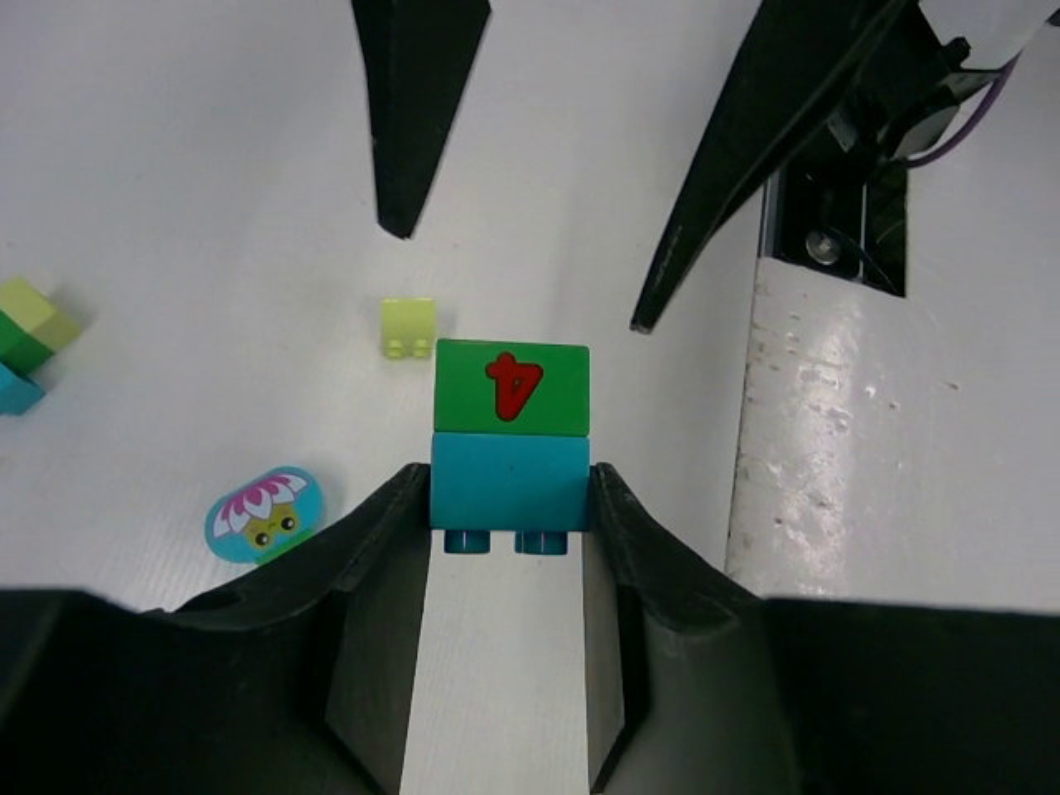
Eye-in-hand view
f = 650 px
Q: Does the green lego at (494, 388) fit in 2 inches of space side to side? Reply YES or NO.
A: YES
